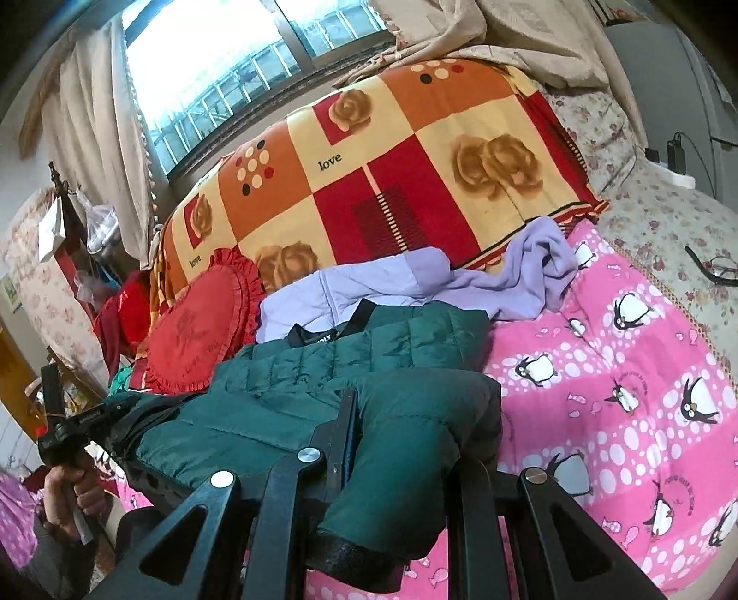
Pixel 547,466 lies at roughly 199 mm from the camera.
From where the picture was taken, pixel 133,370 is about 628 mm away.
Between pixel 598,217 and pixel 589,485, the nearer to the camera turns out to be pixel 589,485.
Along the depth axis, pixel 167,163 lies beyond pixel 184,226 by 327 mm.
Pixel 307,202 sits 584 mm from the camera.
